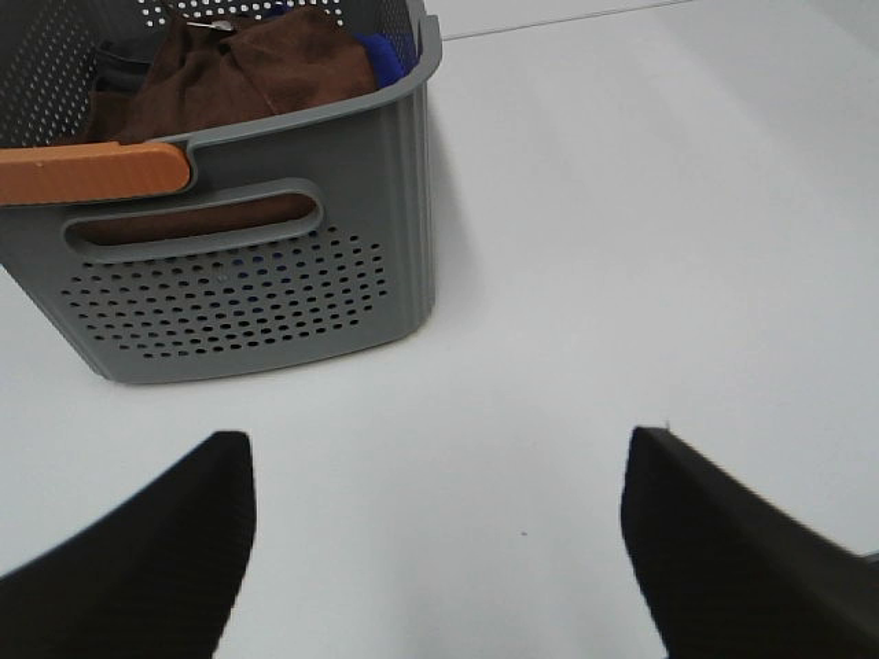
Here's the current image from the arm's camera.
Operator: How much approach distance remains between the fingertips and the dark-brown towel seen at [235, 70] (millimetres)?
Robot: I'd say 384 mm.
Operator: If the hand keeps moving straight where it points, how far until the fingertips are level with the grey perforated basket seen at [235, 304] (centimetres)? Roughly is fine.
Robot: Approximately 25 cm.
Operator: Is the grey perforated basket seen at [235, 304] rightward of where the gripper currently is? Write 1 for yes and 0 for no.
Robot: 0
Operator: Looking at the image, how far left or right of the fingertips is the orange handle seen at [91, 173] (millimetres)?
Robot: Estimate: 142 mm left.
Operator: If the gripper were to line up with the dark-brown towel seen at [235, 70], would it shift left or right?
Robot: I'm going with left.
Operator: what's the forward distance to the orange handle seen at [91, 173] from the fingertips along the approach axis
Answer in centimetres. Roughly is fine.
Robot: About 19 cm.
